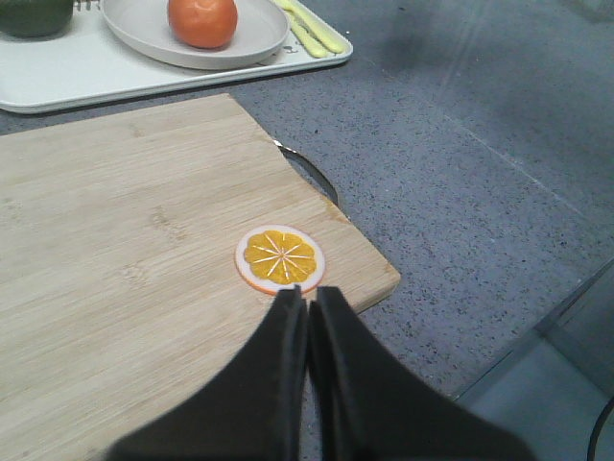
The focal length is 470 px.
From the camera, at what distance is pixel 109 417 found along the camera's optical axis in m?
0.226

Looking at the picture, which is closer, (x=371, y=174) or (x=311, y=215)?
(x=311, y=215)

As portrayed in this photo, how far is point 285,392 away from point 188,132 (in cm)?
33.4

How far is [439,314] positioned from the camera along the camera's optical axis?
0.319 meters

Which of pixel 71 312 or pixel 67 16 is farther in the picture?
pixel 67 16

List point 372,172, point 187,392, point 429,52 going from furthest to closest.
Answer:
point 429,52 → point 372,172 → point 187,392

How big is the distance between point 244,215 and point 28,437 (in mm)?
173

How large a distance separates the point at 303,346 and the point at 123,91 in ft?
1.195

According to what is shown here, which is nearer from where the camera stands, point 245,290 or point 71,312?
point 71,312

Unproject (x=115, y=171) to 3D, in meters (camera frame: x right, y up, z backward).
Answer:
(-0.137, 0.027, -0.338)

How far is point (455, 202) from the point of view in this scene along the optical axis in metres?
0.407

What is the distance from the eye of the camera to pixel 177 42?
505mm

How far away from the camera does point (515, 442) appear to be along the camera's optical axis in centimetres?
6.0

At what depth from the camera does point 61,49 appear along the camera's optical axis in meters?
0.455

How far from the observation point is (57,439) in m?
0.215

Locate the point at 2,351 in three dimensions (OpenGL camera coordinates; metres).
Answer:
(-0.152, -0.071, -0.236)

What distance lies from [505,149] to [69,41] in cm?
44.9

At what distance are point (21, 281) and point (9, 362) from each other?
0.160 ft

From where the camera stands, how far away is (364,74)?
1.786ft

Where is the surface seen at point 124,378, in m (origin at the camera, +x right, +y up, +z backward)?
(-0.093, -0.086, -0.239)

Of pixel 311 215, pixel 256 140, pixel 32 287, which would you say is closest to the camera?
pixel 32 287

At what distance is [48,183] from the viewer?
1.044 feet

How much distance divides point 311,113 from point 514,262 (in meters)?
0.229
